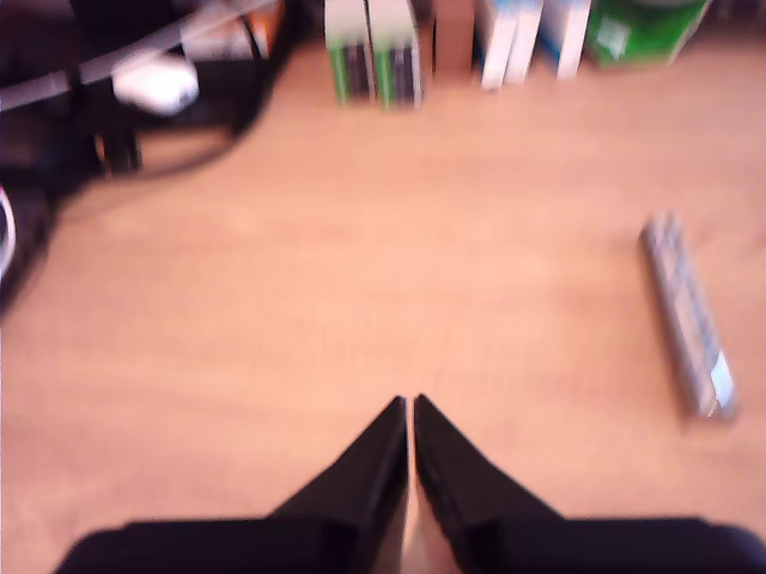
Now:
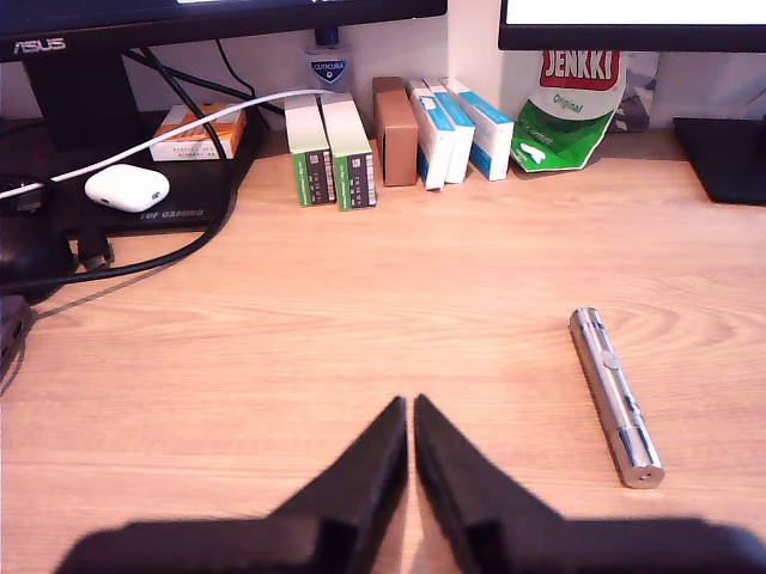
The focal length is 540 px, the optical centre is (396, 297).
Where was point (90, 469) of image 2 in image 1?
[104, 380]
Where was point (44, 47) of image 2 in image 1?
out of view
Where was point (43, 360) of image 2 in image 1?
[66, 268]
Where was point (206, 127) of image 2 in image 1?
[241, 22]
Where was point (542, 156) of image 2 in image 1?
[621, 50]
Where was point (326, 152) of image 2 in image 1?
[366, 47]
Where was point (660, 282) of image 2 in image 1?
[754, 193]
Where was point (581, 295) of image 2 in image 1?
[654, 209]
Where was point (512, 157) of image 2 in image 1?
[585, 51]
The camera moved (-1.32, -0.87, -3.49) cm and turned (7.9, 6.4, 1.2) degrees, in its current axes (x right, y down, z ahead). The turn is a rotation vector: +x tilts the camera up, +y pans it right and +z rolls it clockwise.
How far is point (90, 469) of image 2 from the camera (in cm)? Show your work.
In image 1: (104, 380)
Lens distortion: small
Corrected for the turn = (104, 380) rotated by (-7.9, -6.4, -1.2) degrees = (12, 475)
Shift in x = 12 − 90 = -78 px
Pixels from centre = 12 − 396 = -384 px
Depth = (focal length × move right − pixels from centre × move ahead) / shift = (540 × (-1.32) − (-384) × (-3.49)) / (-78) = (-712.8 − 1340.16) / (-78) = -2052.96 / (-78) = 26.3 cm
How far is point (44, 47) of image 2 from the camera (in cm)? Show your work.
In image 1: out of view, so can't triangulate
Depth ≈ 39.8 cm
